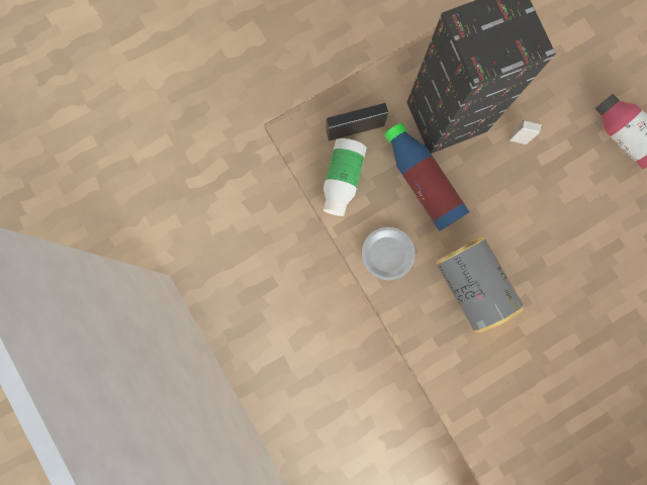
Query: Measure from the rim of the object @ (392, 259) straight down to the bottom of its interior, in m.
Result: 0.010
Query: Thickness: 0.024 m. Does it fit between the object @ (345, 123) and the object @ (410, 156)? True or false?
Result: False
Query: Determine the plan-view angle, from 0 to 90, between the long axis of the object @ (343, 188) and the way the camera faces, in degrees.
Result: 14
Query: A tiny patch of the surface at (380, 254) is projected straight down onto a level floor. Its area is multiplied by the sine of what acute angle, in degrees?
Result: 90
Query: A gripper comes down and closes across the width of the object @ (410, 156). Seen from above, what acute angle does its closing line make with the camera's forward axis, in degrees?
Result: 58
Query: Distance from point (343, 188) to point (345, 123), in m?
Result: 0.089
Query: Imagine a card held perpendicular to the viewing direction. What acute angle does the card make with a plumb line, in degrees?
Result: 82
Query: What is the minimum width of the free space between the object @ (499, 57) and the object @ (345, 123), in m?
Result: 0.043
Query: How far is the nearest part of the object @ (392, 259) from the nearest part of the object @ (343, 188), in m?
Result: 0.045
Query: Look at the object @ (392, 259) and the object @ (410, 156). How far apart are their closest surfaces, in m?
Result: 0.039
